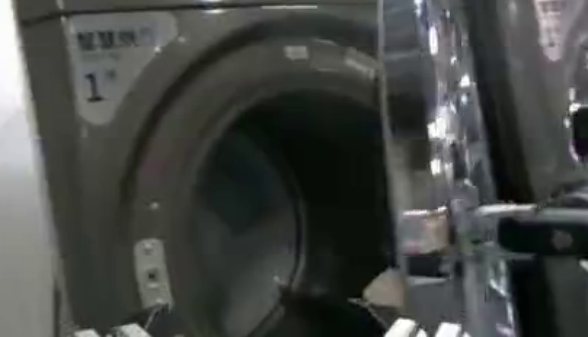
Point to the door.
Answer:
[430, 148]

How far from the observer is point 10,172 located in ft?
3.81

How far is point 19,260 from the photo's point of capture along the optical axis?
3.743 feet

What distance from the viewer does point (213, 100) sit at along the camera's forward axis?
0.59 m

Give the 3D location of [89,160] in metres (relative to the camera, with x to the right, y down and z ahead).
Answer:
(-0.224, -0.009, 0.506)

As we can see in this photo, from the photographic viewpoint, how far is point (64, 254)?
508 mm

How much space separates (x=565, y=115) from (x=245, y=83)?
0.57m

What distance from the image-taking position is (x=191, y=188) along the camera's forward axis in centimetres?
57.0

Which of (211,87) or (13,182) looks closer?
(211,87)

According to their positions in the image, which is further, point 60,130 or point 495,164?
point 495,164

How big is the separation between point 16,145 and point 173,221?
0.86 metres

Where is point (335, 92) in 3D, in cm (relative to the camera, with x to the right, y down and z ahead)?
(5.5, -10.5, 68.7)

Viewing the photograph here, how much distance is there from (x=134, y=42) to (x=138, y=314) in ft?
1.00

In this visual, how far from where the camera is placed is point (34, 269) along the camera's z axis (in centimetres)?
115.8

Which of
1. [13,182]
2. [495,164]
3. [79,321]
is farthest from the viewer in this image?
[13,182]

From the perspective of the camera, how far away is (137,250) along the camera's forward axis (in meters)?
0.52

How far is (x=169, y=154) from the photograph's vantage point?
1.816 ft

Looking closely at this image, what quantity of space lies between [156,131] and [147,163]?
0.127 ft
